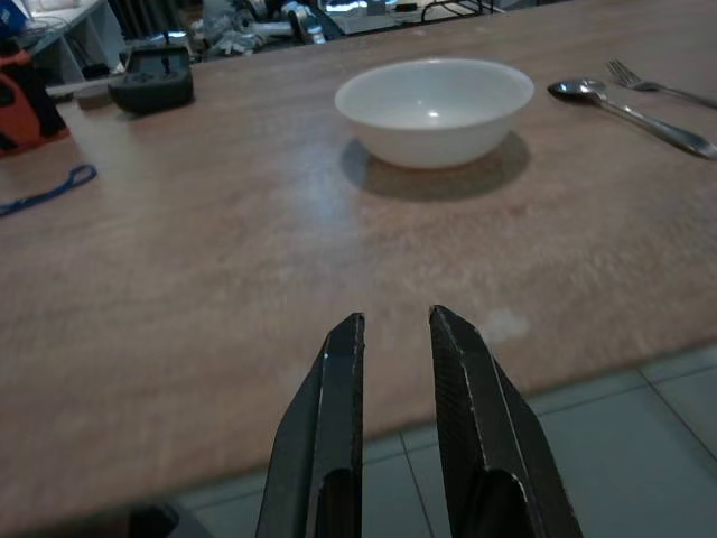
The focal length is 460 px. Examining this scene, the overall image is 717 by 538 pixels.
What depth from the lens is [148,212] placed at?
1.154 ft

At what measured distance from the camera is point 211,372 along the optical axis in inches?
8.74

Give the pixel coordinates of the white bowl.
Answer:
[436, 109]

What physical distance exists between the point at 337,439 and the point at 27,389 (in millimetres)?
228

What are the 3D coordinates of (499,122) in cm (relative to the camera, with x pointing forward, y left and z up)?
(32.2, -9.0, 10.0)

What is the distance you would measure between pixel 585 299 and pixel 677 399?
0.967 m

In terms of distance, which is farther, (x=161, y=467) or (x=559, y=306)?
(x=559, y=306)

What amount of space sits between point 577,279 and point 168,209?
0.953 ft

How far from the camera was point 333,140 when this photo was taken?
16.65 inches

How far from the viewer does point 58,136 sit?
497 mm

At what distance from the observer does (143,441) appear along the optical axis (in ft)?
0.643

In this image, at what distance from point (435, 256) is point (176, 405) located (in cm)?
16.1

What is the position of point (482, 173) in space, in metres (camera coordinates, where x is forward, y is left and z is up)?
(0.352, -0.086, 0.071)

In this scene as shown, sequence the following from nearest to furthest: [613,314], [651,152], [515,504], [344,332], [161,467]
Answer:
[515,504]
[344,332]
[161,467]
[613,314]
[651,152]

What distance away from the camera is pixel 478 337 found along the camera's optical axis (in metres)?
0.092

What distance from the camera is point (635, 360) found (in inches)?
8.21

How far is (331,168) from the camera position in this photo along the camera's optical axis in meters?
0.380

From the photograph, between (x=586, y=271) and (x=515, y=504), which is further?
(x=586, y=271)
